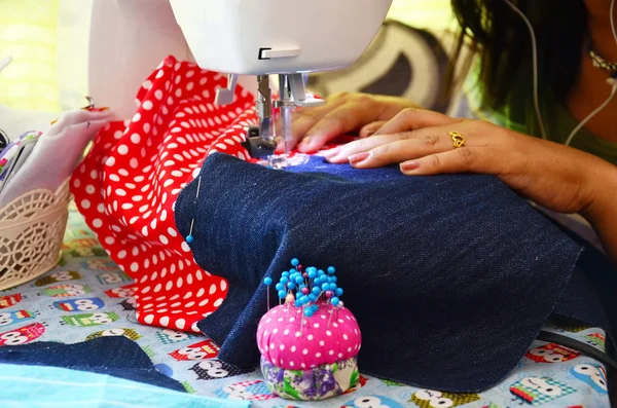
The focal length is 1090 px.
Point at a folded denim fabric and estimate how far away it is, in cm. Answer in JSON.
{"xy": [388, 261], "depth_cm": 68.2}
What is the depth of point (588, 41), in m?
0.987
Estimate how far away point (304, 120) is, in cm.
89.9
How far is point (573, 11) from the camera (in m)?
0.991
